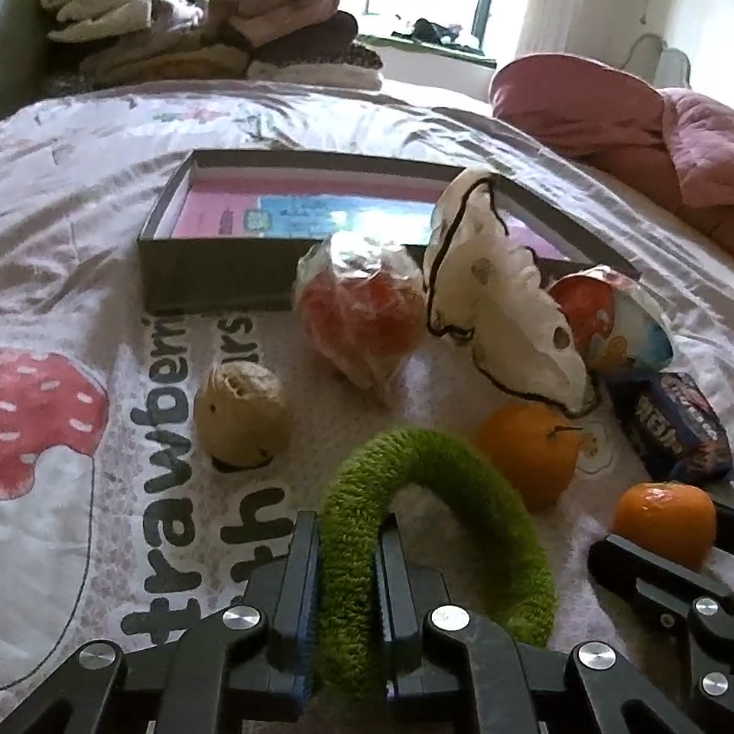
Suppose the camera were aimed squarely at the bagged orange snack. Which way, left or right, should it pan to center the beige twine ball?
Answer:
left
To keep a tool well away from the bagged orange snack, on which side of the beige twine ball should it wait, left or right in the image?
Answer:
left
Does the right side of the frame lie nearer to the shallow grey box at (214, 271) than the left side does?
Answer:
no
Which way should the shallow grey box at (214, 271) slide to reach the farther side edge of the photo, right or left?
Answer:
right
